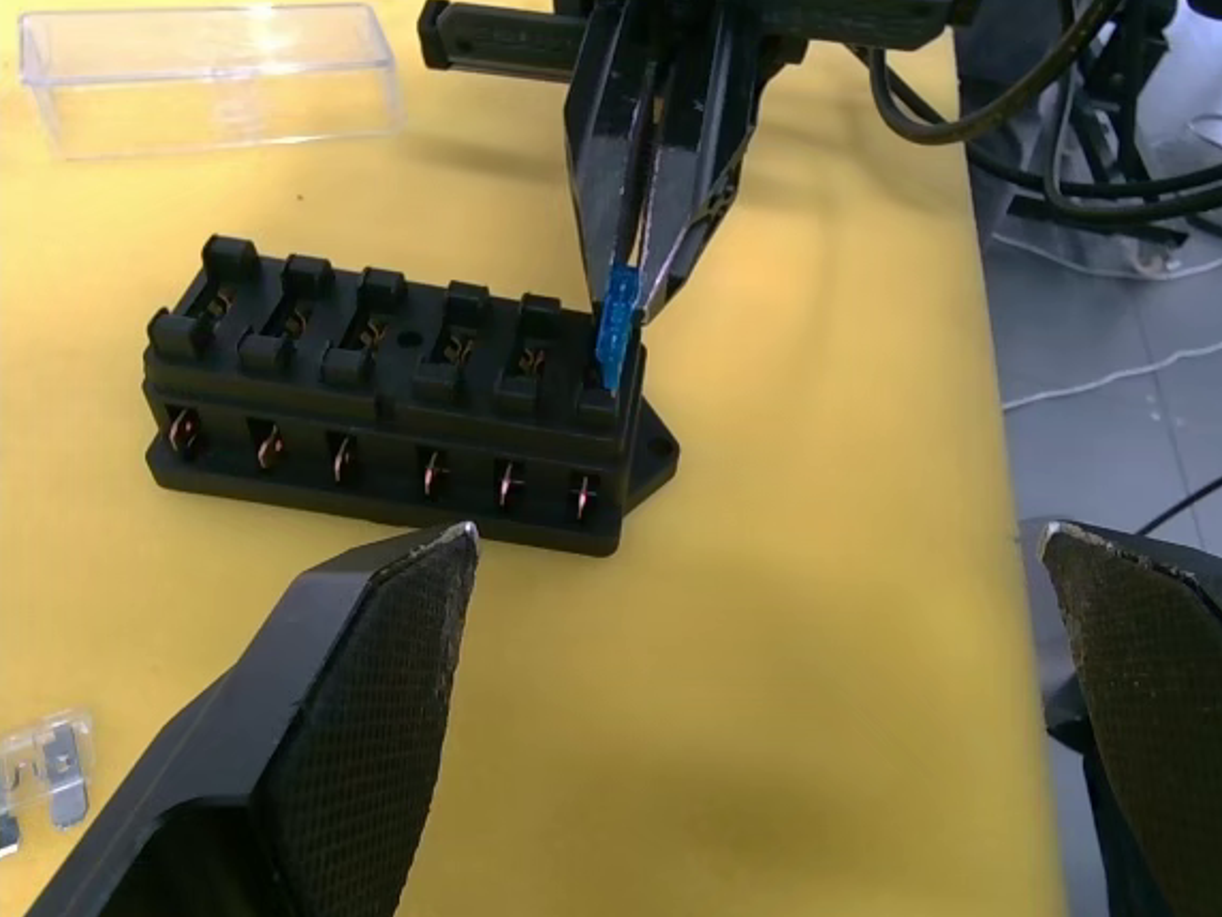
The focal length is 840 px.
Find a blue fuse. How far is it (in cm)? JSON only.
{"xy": [622, 293], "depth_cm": 15.2}
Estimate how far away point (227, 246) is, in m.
0.160
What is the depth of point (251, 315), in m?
0.161
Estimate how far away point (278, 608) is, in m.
0.072
